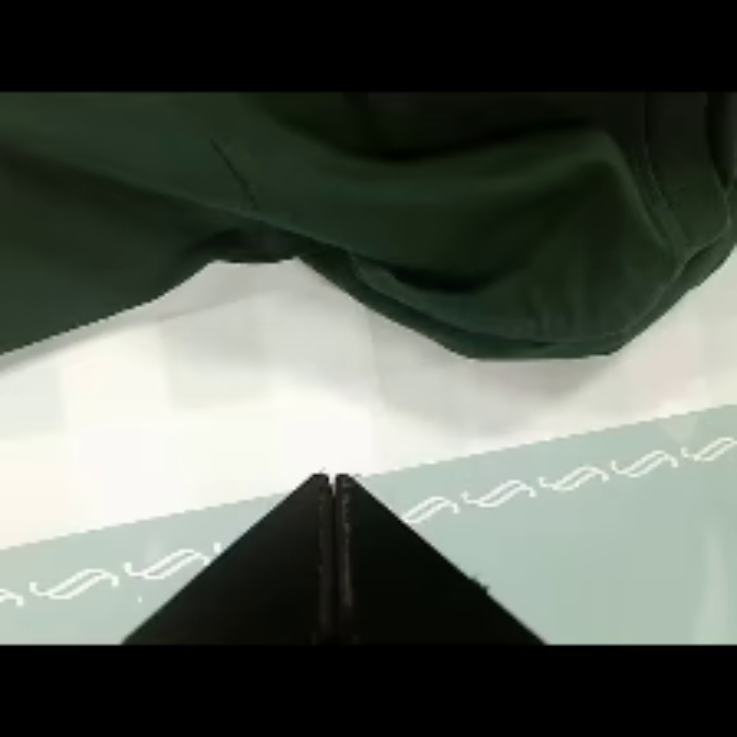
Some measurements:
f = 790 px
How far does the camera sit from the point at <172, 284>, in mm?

311mm

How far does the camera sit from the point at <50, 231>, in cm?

29.5cm

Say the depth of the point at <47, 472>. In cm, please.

30.0cm

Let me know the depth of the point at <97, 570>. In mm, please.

301mm

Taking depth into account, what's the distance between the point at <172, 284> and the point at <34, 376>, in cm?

6.3cm

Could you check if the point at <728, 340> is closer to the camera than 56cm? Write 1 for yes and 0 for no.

1

